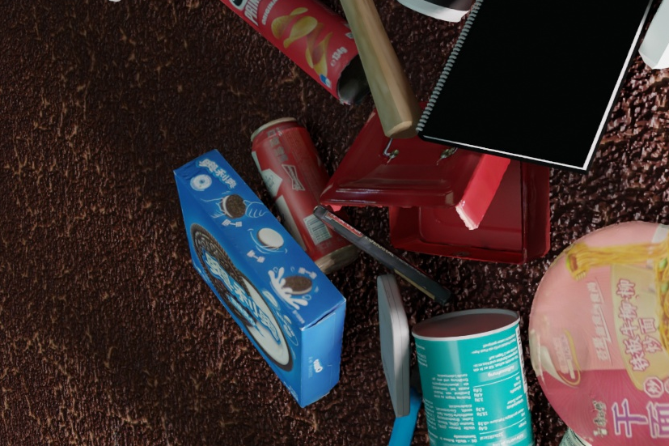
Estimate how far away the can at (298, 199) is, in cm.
80.3
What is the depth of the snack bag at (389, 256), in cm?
71.6
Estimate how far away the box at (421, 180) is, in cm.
67.1
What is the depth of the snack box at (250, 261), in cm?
81.3
